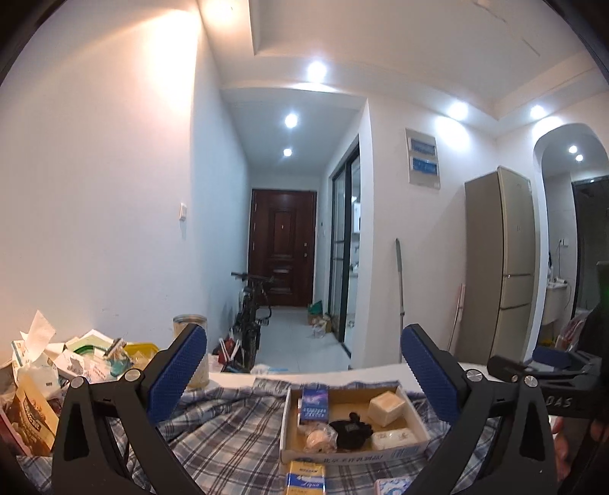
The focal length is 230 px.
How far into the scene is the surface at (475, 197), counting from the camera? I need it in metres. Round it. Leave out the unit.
1.6
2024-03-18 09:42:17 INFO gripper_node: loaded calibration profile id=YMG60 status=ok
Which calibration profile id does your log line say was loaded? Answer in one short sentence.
The loaded calibration profile id is YMG60.
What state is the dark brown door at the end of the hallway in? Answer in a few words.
It is shut.
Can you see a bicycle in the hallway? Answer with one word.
Yes
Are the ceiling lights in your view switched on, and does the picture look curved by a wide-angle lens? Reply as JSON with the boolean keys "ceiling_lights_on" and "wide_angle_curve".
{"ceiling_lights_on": true, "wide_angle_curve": true}
